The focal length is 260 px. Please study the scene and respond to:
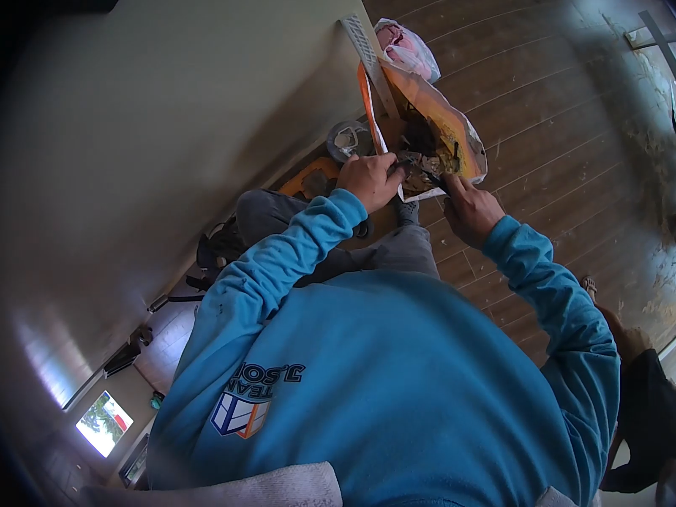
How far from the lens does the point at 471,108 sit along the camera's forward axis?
0.96 meters

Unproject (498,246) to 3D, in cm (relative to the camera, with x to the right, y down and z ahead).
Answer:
(21.8, -1.0, 30.6)

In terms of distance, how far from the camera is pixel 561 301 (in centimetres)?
23.4

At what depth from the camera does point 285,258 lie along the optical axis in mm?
324

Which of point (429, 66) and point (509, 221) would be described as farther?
point (429, 66)

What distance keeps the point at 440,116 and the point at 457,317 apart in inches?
23.25

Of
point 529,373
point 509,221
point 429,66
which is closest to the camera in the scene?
point 529,373

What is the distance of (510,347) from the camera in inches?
9.30

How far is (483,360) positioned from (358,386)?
0.445 feet

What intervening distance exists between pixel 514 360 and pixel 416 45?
3.511 ft

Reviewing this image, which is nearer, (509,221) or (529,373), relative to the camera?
(529,373)

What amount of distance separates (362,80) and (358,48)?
82 mm

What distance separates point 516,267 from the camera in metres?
0.28

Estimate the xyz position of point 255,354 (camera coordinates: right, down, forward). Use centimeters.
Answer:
(-8.5, 10.2, 23.9)

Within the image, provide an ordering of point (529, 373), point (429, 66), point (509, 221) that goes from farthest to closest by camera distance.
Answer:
point (429, 66), point (509, 221), point (529, 373)

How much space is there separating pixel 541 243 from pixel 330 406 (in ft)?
1.09

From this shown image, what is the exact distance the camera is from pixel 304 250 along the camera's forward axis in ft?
1.10

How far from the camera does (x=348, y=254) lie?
0.62 meters

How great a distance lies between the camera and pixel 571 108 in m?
0.79

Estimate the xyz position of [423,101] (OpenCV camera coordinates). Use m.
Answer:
(0.234, -0.440, 0.621)

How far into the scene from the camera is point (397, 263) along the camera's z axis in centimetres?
58.2

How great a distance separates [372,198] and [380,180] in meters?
0.03
